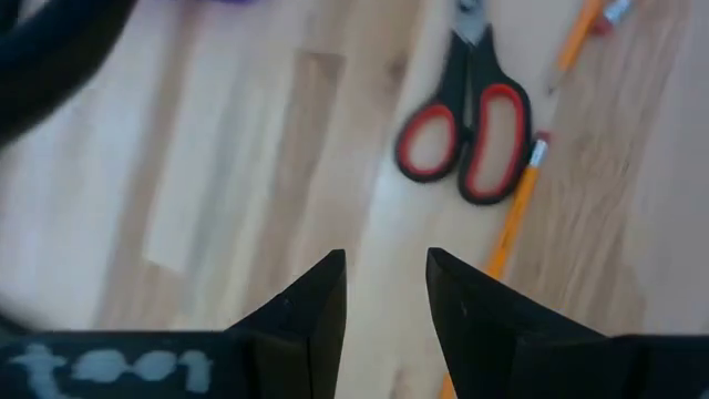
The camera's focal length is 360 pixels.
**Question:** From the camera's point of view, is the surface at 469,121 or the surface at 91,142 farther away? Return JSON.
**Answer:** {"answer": "surface at 91,142"}

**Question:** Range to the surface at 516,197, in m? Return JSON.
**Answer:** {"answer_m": 0.197}

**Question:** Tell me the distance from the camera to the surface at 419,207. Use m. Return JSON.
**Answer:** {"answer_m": 0.217}

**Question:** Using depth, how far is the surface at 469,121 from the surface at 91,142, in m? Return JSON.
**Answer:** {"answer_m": 0.317}

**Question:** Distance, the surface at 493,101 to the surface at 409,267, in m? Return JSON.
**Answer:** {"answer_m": 0.108}

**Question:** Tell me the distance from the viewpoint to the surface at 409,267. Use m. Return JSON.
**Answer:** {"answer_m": 0.217}

